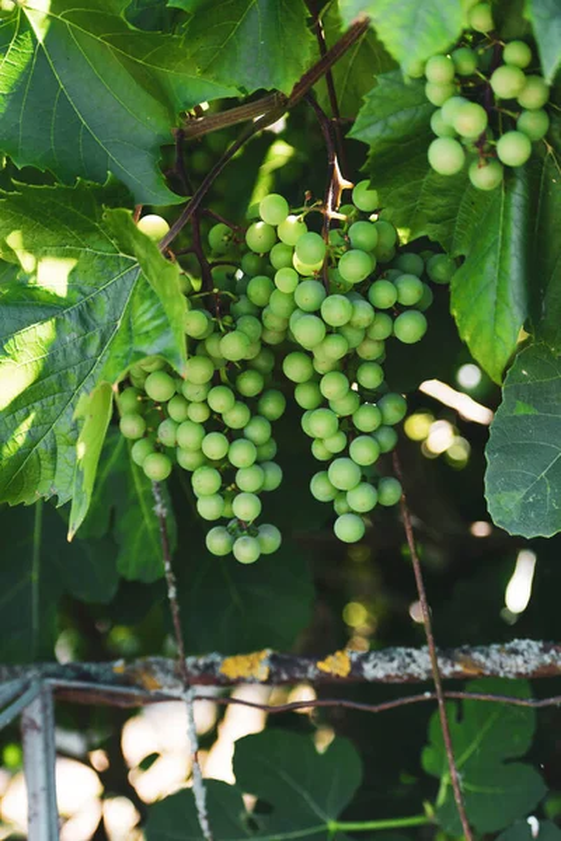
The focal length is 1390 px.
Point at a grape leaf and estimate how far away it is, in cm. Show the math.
Location: (494, 276)
Endpoints: (483, 366), (516, 170)
Span in pixels = sqrt((516 - 483)^2 + (366 - 170)^2) = 199 px
Physical span ≈ 8.7 cm
Depth = focal length * physical span / span in pixels = 1390 * 8.7 / 199 = 60.8 cm
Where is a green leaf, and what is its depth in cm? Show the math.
Location: (275, 784)
Endpoints: (146, 829), (359, 764)
Span in pixels = sqrt((359 - 146)^2 + (829 - 764)^2) = 223 px
Physical span ≈ 14.2 cm
Depth = focal length * physical span / span in pixels = 1390 * 14.2 / 223 = 88.5 cm
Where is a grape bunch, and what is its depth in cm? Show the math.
Location: (281, 349)
Endpoints: (208, 545), (373, 189)
Span in pixels = sqrt((373 - 208)^2 + (545 - 189)^2) = 392 px
Physical span ≈ 19.0 cm
Depth = focal length * physical span / span in pixels = 1390 * 19.0 / 392 = 67.4 cm
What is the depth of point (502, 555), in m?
1.089
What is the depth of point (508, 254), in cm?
60.9
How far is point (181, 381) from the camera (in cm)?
67.5
